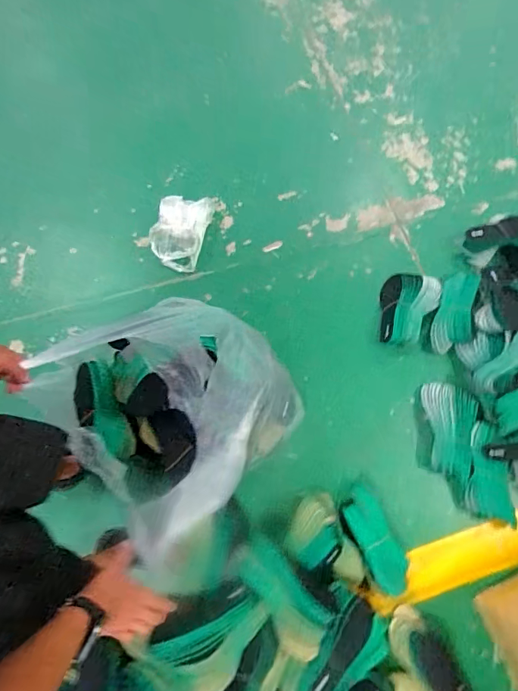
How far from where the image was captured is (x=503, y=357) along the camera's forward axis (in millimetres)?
1381

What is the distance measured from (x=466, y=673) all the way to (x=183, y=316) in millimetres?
1303

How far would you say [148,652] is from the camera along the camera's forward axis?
3.353 ft

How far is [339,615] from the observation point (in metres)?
1.079

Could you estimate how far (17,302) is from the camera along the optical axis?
151.4 centimetres

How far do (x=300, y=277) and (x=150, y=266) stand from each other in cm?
55.6

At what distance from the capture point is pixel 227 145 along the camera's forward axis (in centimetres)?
192.8

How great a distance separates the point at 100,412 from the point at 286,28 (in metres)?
2.018

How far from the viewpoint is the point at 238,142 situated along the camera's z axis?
1909 millimetres

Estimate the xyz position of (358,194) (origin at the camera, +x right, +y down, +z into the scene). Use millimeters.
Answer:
(403, -612, 1695)

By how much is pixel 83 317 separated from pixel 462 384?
1.311 meters

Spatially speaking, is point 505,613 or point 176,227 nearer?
point 505,613

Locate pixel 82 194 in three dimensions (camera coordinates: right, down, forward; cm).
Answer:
(-72.5, -61.8, 173.8)

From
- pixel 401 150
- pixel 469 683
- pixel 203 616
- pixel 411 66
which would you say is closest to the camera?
pixel 203 616

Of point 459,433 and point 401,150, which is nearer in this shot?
point 459,433

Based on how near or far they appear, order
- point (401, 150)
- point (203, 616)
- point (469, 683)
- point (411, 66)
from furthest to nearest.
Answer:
point (411, 66)
point (401, 150)
point (469, 683)
point (203, 616)

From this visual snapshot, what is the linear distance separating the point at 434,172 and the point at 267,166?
683mm

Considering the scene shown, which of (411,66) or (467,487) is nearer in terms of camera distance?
(467,487)

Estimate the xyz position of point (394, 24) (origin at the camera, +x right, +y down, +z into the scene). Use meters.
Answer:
(0.712, -1.681, 2.169)

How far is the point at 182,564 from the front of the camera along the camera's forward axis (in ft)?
3.786

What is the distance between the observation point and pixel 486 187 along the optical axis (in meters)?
1.748

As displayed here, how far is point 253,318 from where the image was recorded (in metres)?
1.479

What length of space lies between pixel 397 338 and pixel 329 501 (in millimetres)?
594
